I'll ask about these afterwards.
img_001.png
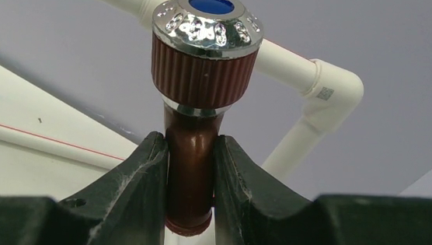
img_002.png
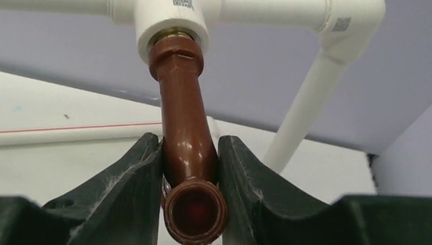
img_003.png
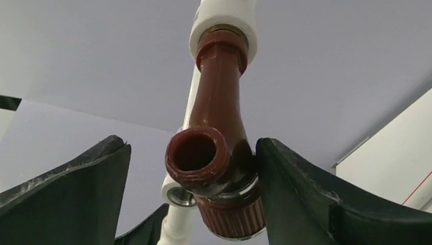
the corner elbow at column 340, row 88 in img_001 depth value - 26 centimetres
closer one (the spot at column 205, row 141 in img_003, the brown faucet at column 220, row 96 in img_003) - The spot at column 205, row 141 in img_003
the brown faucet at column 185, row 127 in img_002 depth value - 14 centimetres
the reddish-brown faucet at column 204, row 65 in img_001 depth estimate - 10 centimetres
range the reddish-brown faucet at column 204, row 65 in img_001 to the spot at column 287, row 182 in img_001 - 57 centimetres
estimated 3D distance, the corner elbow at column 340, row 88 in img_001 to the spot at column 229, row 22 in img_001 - 18 centimetres
